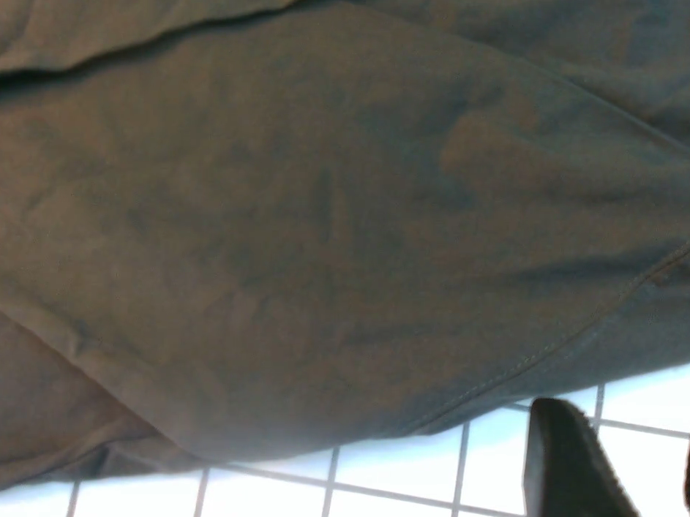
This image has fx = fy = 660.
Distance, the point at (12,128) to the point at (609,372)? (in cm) 26.3cm
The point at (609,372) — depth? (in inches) 9.9in
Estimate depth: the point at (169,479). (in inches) 10.0in
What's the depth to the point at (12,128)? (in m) 0.290m
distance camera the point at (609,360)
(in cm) 25.3cm
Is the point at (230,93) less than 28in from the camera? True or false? true
